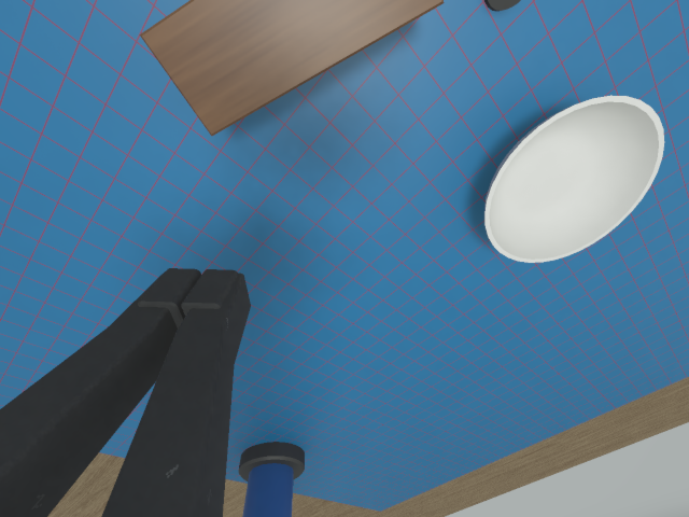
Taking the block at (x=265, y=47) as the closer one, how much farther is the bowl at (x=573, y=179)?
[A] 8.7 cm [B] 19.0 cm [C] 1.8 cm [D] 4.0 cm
[A]
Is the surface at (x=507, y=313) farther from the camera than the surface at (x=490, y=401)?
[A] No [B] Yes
[A]
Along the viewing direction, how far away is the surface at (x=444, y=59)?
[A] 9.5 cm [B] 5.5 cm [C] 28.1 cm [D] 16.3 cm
[D]
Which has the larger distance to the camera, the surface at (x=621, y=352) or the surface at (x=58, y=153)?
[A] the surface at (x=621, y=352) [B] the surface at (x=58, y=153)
[A]
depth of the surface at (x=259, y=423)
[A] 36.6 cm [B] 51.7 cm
[A]
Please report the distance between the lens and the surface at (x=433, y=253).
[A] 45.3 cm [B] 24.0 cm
[B]
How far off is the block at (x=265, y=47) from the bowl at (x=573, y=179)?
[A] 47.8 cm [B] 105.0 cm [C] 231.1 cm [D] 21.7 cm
[D]
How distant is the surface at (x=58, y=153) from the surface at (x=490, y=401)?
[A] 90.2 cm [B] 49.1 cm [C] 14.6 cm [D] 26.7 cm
[B]
